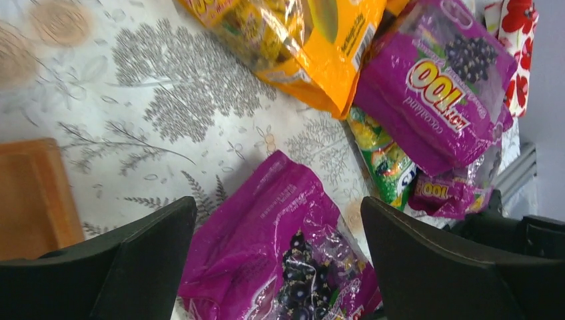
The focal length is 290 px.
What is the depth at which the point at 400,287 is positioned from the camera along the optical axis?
100 millimetres

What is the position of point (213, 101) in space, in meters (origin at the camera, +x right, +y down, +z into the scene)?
(-0.056, -0.050, 0.229)

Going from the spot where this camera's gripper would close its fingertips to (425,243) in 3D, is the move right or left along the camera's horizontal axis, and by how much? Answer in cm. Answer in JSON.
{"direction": "right", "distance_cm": 4.4}

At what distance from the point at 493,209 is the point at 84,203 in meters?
0.611

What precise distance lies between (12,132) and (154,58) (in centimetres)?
9.5

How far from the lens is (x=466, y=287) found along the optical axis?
2.55 inches

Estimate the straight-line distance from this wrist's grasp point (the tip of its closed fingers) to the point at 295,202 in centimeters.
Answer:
6.7

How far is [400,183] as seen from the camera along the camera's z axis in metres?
0.326

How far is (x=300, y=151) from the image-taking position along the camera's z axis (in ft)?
0.919

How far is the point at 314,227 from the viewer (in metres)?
0.224

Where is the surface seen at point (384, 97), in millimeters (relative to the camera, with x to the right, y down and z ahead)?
(89, -58, 254)

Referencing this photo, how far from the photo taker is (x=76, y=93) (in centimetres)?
18.0

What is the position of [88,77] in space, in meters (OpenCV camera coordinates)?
(-0.126, -0.055, 0.183)

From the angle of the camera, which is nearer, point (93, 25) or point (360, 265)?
point (93, 25)

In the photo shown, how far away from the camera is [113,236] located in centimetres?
8.8

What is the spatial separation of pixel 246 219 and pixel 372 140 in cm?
16.7

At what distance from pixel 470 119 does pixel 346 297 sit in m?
0.188

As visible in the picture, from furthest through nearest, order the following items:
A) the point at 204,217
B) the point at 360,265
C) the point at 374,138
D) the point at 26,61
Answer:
the point at 374,138, the point at 360,265, the point at 204,217, the point at 26,61

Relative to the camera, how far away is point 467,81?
0.820ft

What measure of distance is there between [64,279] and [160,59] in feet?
0.604

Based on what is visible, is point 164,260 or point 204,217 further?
point 204,217

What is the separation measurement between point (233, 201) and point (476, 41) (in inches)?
10.56

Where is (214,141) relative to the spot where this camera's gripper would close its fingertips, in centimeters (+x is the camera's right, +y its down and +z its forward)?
(-5.4, -3.7, 8.2)

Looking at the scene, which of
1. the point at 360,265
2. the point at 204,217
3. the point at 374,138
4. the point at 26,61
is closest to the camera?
the point at 26,61

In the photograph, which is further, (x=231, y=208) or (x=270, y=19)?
(x=231, y=208)

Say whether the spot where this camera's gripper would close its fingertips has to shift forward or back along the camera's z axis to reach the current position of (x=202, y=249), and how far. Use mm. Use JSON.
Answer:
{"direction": "forward", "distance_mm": 52}

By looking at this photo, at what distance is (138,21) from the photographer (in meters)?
0.196
